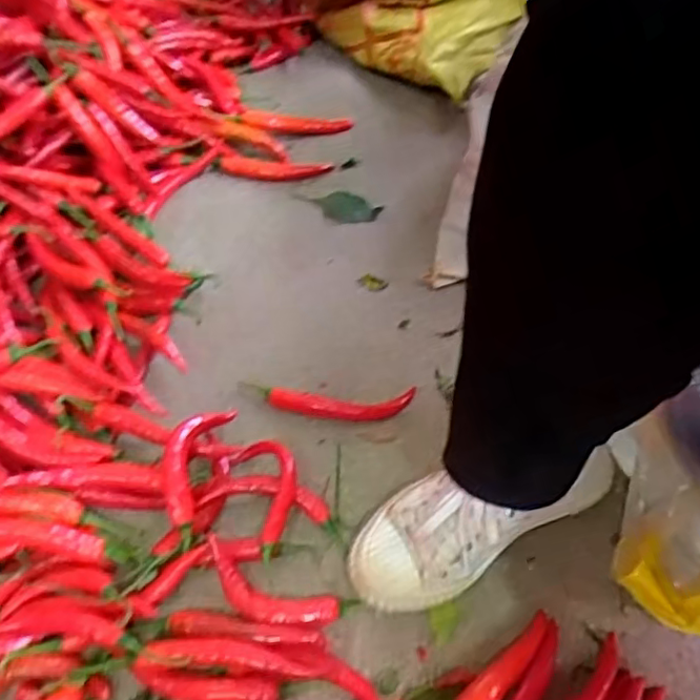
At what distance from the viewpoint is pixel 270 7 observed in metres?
0.901

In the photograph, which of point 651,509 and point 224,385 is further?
point 224,385

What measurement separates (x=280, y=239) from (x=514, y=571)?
42.5cm

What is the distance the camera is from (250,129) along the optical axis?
783 mm

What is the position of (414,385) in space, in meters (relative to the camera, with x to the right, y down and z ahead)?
(0.063, 0.034, 0.623)

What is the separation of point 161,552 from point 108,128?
1.588ft

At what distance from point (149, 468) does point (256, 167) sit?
0.398 metres

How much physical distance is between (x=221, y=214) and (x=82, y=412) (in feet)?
0.891

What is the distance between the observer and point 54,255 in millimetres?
649

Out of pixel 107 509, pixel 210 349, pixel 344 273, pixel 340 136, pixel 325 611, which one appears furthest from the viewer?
pixel 340 136

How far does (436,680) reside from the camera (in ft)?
1.557

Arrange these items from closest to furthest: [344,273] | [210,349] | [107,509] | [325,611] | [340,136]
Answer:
1. [325,611]
2. [107,509]
3. [210,349]
4. [344,273]
5. [340,136]

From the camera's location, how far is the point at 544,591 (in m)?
0.510

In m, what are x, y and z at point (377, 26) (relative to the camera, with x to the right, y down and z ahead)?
(0.036, -0.420, 0.827)

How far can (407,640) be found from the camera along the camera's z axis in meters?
0.495

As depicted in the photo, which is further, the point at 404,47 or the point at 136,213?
the point at 404,47

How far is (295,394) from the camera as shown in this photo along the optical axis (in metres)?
0.605

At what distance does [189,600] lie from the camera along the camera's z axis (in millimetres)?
508

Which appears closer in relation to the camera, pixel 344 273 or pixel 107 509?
pixel 107 509

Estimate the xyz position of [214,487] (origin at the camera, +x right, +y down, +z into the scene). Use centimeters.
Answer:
(-11.5, 11.7, 54.2)

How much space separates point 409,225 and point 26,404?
43.2 centimetres

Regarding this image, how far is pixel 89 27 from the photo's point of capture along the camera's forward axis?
2.337 ft

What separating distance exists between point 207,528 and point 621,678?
0.341 meters
